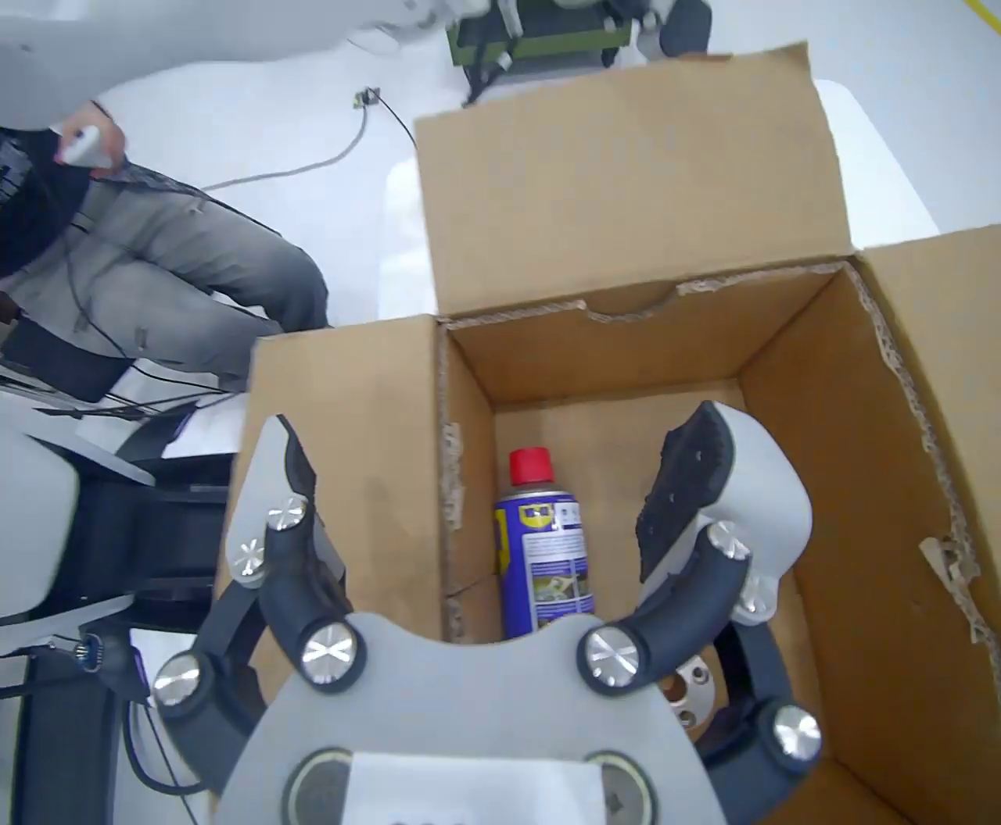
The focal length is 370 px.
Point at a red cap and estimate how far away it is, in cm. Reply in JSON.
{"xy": [529, 465], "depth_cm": 28.8}
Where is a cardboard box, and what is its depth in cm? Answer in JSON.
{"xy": [641, 248], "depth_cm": 20.1}
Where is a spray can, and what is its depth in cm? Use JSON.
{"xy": [540, 533], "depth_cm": 25.6}
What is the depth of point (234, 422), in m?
0.712
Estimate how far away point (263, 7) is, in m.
1.815
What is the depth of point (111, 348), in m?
0.650
